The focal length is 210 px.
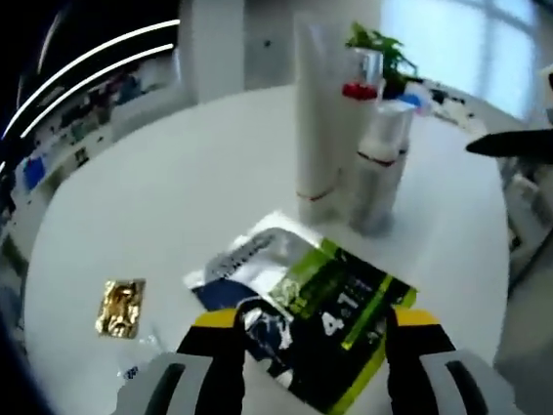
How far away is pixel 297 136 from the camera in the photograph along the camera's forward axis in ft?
0.499

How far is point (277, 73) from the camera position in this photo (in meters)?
2.486

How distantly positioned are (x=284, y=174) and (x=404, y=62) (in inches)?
35.05

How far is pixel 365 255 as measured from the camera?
0.168 m

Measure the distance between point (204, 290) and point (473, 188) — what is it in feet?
1.341

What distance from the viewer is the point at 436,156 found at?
0.318 meters

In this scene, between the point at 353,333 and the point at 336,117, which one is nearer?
the point at 353,333

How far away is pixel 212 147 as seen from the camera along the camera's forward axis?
390mm

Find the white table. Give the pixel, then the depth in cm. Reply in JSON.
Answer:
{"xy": [172, 195], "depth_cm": 27.4}

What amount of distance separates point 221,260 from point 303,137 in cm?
12.4

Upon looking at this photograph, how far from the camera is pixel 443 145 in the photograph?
373mm

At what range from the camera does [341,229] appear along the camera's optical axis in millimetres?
194

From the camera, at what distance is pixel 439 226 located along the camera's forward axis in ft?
0.597

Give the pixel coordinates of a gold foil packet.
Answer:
(120, 306)

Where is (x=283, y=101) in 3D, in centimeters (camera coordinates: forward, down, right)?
(70.4, -39.7, 1.5)

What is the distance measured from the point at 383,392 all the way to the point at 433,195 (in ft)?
0.818

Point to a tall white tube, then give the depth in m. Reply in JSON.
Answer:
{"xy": [319, 107], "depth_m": 0.132}

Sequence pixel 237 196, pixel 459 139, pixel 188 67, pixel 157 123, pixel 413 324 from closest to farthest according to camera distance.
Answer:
1. pixel 413 324
2. pixel 237 196
3. pixel 459 139
4. pixel 157 123
5. pixel 188 67

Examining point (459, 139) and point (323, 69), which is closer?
point (323, 69)

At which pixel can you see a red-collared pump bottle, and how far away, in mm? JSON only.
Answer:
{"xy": [360, 88], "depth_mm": 149}

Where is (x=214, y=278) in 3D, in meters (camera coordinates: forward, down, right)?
(0.163, 0.059, -0.054)

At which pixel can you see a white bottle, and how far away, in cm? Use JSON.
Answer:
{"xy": [377, 171], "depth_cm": 13.7}
